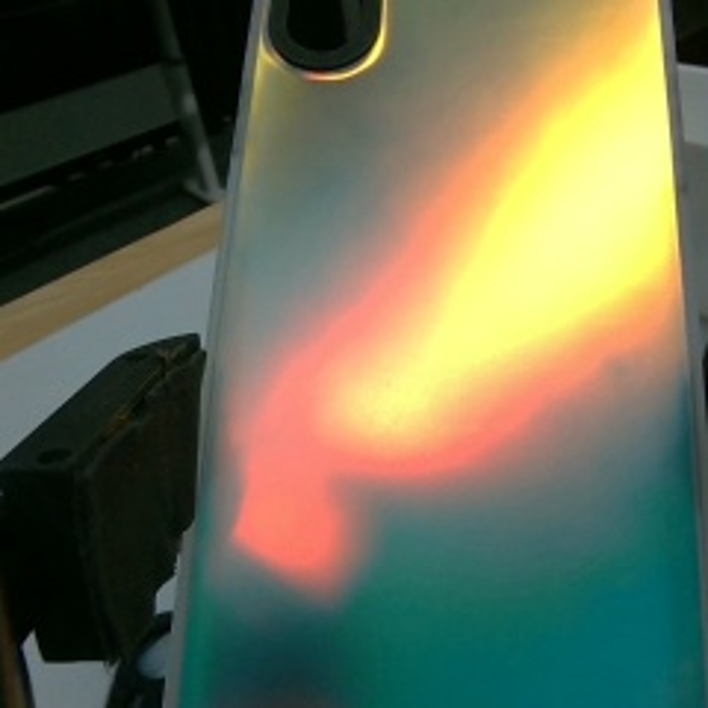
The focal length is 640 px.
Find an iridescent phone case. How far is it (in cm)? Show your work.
Location: (446, 538)
Opposite edges: (213, 354), (688, 354)
Size in pixels = 688 - 213 = 475 px
Actual size ≈ 6.5 cm
Distance from the camera = focal length * actual size / size in pixels = 640 * 6.5 / 475 = 8.8 cm
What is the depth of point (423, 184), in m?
0.093
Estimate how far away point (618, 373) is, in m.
0.086
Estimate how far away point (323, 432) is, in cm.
8.6
